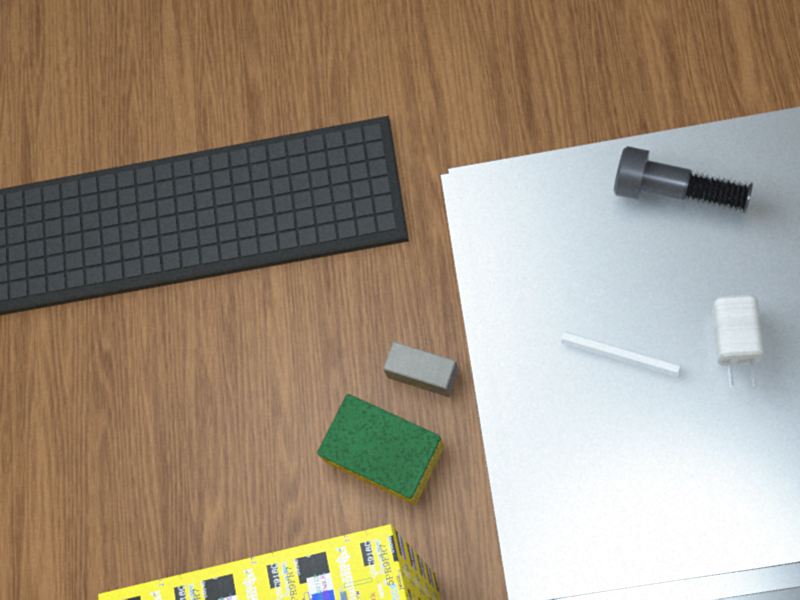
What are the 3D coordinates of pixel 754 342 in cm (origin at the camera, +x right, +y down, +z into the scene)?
(20.1, 2.4, 71.6)

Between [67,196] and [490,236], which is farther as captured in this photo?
[67,196]

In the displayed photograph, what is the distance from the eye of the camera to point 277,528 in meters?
1.129

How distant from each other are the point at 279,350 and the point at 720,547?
56.4cm

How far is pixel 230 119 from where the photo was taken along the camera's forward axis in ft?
4.152

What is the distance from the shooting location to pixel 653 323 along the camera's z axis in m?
0.753

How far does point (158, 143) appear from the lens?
1267 millimetres

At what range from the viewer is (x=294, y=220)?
1206 mm

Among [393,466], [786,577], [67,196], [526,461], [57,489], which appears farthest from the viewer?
[67,196]

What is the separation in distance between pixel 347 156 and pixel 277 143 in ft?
0.232

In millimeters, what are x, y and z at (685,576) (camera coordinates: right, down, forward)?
(159, 154, 705)

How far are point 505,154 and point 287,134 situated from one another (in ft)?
0.713

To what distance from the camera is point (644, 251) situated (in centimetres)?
76.8

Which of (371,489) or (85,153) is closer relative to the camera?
(371,489)

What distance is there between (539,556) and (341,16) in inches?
28.68

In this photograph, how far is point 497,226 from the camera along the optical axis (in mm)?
785

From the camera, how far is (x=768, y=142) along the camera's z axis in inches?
30.72
